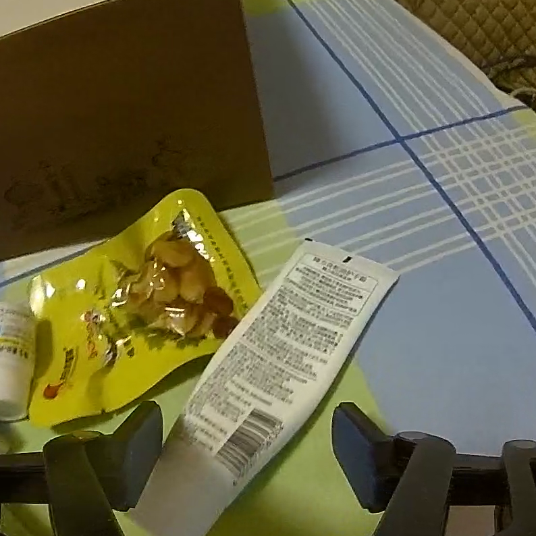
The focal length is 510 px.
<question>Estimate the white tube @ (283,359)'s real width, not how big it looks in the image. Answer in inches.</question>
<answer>~1.6 in</answer>
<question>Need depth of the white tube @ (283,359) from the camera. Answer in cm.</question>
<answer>~18.5 cm</answer>
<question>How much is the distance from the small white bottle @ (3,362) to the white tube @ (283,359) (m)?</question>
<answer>~0.114 m</answer>
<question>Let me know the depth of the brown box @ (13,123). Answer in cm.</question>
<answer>~18.0 cm</answer>
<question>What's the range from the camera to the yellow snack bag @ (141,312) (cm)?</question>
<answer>~20.3 cm</answer>
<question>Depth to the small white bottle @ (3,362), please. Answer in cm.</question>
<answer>~19.0 cm</answer>
